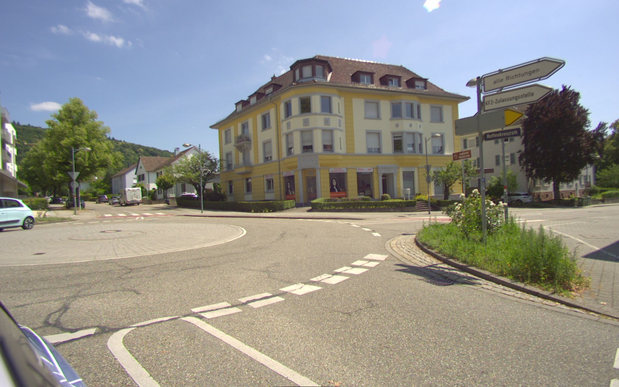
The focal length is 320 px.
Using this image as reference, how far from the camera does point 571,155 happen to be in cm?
3543

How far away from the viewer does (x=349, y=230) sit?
12.9 m

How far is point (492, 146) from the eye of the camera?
147 feet

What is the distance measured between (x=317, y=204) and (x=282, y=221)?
7.10m

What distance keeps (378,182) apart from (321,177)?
6.21 meters

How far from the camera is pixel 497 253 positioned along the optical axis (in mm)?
6266

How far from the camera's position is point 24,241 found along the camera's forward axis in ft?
35.2

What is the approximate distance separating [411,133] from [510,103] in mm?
27737

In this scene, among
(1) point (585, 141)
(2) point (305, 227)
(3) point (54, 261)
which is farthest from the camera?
(1) point (585, 141)

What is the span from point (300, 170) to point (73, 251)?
71.4 ft

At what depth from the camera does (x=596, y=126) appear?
118 ft

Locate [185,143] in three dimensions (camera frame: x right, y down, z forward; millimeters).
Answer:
(-9798, -3878, 26387)

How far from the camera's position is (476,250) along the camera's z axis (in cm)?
644

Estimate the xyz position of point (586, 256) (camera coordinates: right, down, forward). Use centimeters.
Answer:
(409, 91, 467)

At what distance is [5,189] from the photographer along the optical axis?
159 ft

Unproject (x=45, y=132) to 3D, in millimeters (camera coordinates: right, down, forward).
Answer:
(-36858, -8261, 45788)

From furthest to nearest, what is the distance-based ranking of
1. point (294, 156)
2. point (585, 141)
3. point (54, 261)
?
1. point (585, 141)
2. point (294, 156)
3. point (54, 261)

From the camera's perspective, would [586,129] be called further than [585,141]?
Yes

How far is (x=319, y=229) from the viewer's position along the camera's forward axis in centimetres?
1342

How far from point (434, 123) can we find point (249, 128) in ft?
67.2

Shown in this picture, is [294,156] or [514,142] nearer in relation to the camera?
[294,156]

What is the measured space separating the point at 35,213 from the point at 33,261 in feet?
35.0

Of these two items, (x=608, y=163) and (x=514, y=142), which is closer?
(x=514, y=142)
